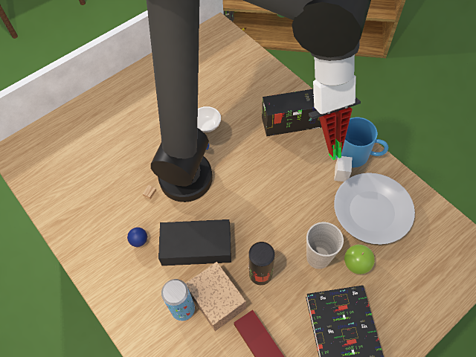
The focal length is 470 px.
From this vantage point, how far off is the box located at <195, 242>? Answer in a sentence. -> The camera is separated from the box located at <195, 242> by 1.06 meters.
How far away from the viewer does pixel <369, 18> sit? Answer in a sentence. -> Relative to the camera, pixel <369, 18> sits at a depth of 2.03 meters.
Quick check: how far is the mug located at <361, 137> from pixel <369, 18>? Answer in a sentence. -> Going straight from the mug located at <361, 137> to pixel <369, 18> covers 1.02 meters.
Report the depth value at the plate located at <374, 208>. Answer in a sentence. -> The plate located at <374, 208> appears at a camera distance of 1.15 meters.
What is the depth value of the mug located at <361, 137>? Answer in a sentence. -> The z-distance from the camera to the mug located at <361, 137> is 1.23 meters.
Depth reading at the block located at <343, 169>? Answer in a sentence. -> Along the camera's viewing axis, the block located at <343, 169> is 1.15 meters out.
Quick one: depth of pixel <268, 111>? Answer in a sentence. -> The scene depth at pixel <268, 111> is 1.19 meters.
Guess how far pixel <273, 128> is from the lens. Answer in a sentence. -> From the viewpoint of this photo, pixel <273, 128> is 1.24 meters away.
